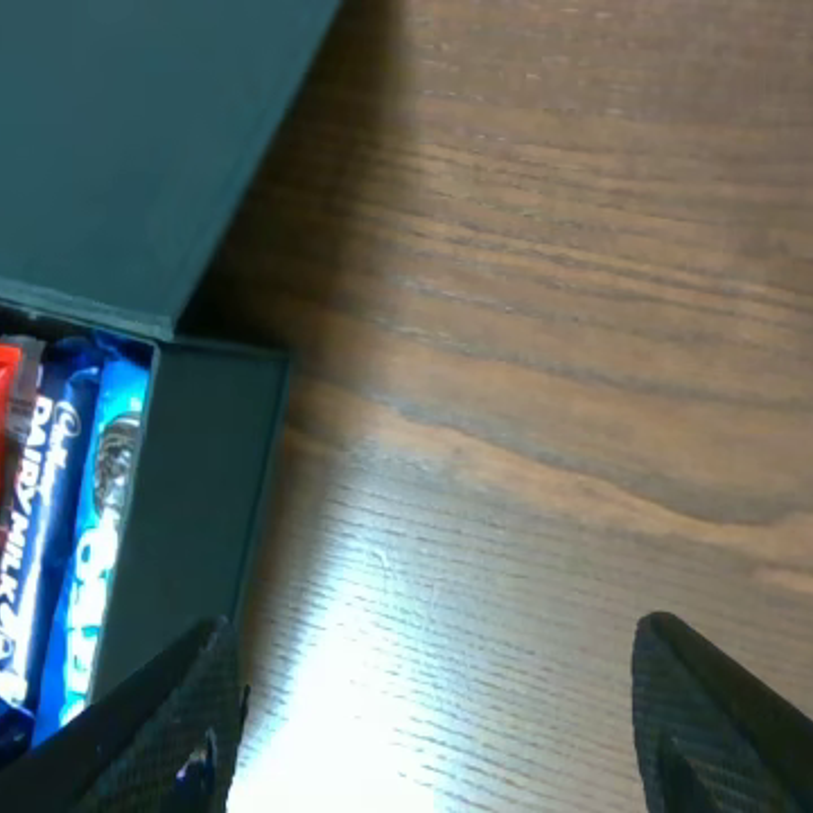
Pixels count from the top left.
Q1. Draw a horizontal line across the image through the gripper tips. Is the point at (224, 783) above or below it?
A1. In the image, the point at (224, 783) is below the gripper tips.

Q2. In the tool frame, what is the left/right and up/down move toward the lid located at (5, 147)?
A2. You'd move 5.0 in left and 2.0 in up.

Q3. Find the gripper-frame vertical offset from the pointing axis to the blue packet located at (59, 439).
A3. Go 1.6 in down.

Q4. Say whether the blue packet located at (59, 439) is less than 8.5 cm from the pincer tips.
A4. nope

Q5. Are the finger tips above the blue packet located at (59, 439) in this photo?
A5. Nope.

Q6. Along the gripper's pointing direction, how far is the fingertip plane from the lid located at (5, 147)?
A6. Still 6.1 in.

